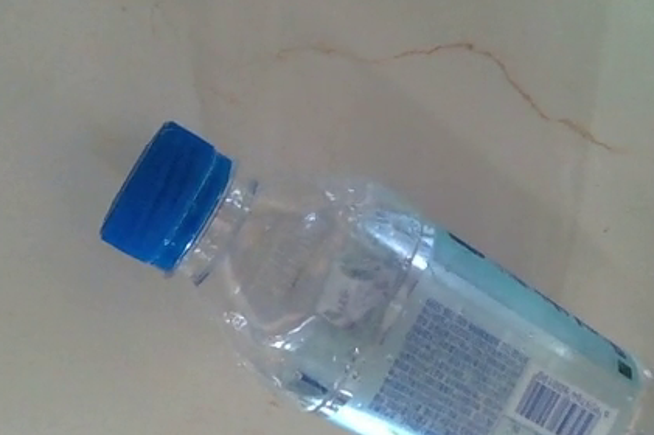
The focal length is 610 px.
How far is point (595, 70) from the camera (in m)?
0.211
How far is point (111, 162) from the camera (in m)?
0.163
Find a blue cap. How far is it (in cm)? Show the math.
Pixel: (173, 190)
Edges: (133, 256), (203, 140)
Size in pixels = √((203 - 133)² + (256 - 140)²) = 135 px
Actual size ≈ 3.0 cm
Distance = focal length · actual size / size in pixels = 610 · 3.0 / 135 = 13.6 cm
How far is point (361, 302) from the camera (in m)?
0.142
